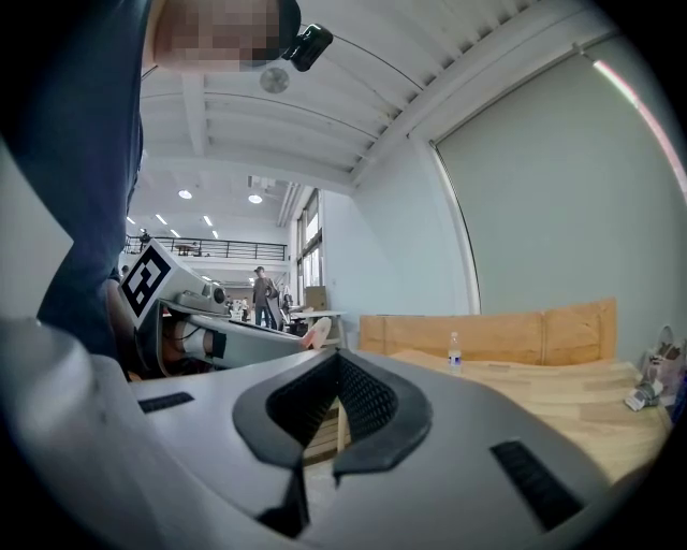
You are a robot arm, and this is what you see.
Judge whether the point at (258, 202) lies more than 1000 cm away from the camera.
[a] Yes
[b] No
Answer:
b
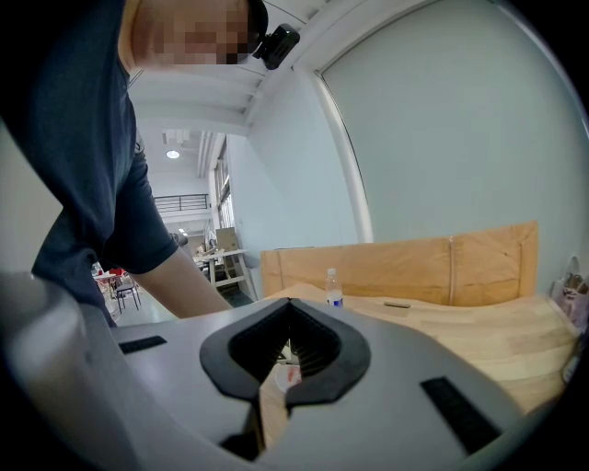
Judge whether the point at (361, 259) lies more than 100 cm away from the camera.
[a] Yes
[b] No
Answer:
b
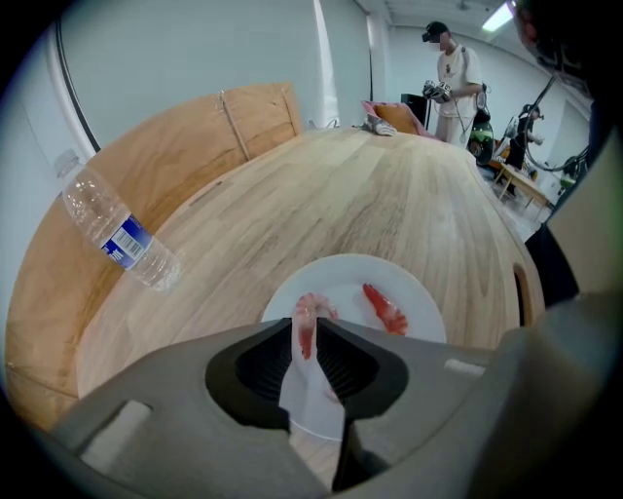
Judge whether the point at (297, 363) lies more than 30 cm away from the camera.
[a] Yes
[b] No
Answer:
b
